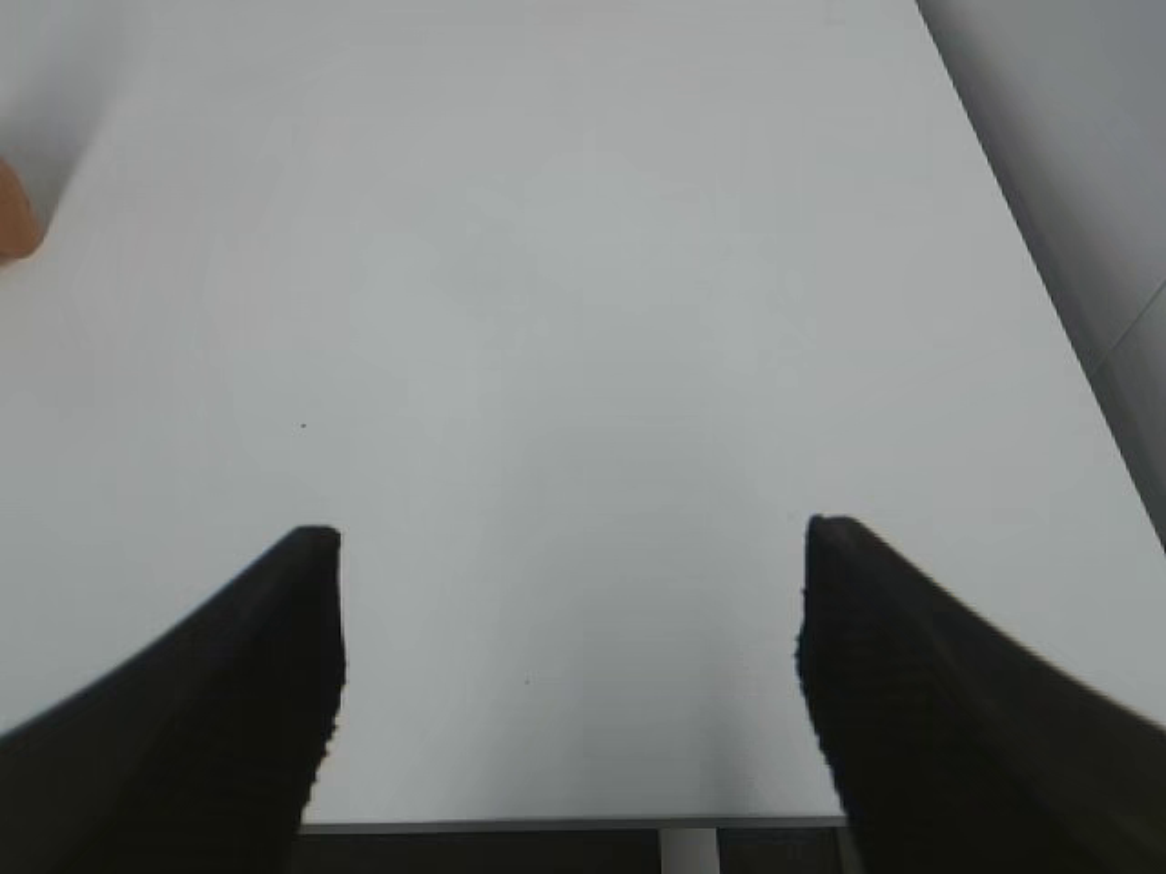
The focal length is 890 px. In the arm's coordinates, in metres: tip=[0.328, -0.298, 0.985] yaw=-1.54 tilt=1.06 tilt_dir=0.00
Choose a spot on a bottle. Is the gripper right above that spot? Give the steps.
Bottle: at (15, 208)
Going straight down, the gripper lands at: (525, 872)
Error right in the image ≈ -0.255 m
Error up in the image ≈ 0.289 m
Image right, in the arm's axes = (cos(yaw), sin(yaw)) = (cos(-1.54), sin(-1.54)) = (0.031, -1.000)
Image up, in the arm's axes = (-sin(yaw), cos(yaw)) = (1.000, 0.031)
Move = error right × image right + error up × image up = -0.255 × (0.031, -1.000) + 0.289 × (1.000, 0.031) = (0.281, 0.264) m
Goal = tip + move = (0.328, -0.298) + (0.281, 0.264) = (0.609, -0.034) m
Distance to move = √(0.281² + 0.264²) = 0.386 m
Lined up (within 0.02 m)? 0.386 ≥ 0.02, so no
